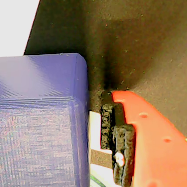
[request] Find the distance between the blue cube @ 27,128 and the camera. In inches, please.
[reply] ~3.4 in
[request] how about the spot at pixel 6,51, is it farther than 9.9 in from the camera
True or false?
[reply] false
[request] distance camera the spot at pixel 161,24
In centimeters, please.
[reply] ~11.0 cm
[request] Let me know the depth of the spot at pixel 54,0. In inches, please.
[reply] ~4.3 in
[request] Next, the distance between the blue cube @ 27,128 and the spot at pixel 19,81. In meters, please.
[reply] ~0.018 m
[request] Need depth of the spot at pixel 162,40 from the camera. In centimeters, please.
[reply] ~11.3 cm
